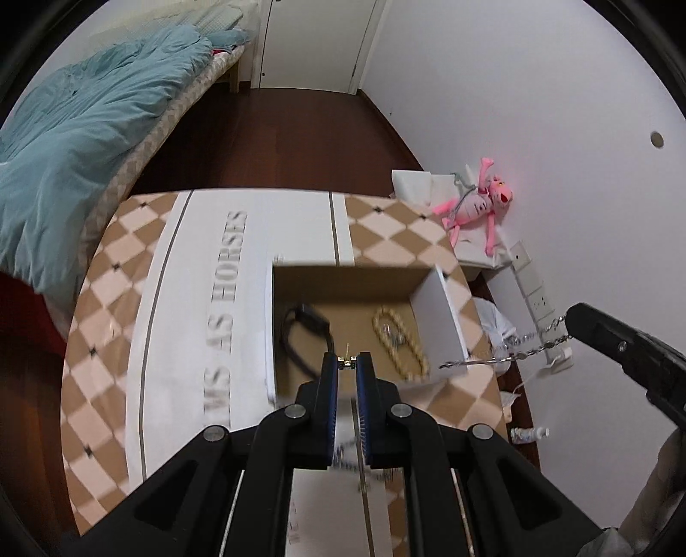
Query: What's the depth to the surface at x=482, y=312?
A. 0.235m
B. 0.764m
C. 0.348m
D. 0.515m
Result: B
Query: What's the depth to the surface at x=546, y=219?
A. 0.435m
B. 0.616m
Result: B
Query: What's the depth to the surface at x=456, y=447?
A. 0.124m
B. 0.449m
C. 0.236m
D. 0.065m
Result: D
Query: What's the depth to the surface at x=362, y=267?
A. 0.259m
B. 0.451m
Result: A
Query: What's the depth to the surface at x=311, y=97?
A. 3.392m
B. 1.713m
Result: B
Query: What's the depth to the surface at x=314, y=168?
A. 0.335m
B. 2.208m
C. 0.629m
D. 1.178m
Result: D
